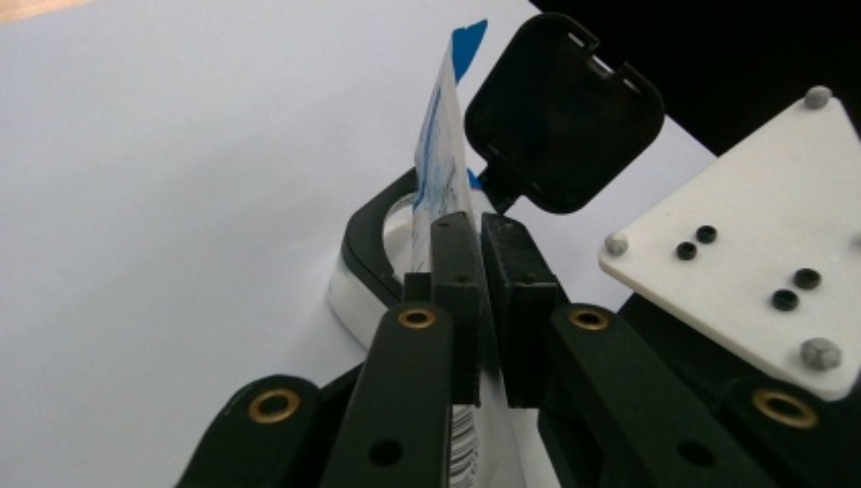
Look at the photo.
In reality, the black square lid is 0.073 m wide.
From where the picture was taken, the black square lid is about 0.195 m away.
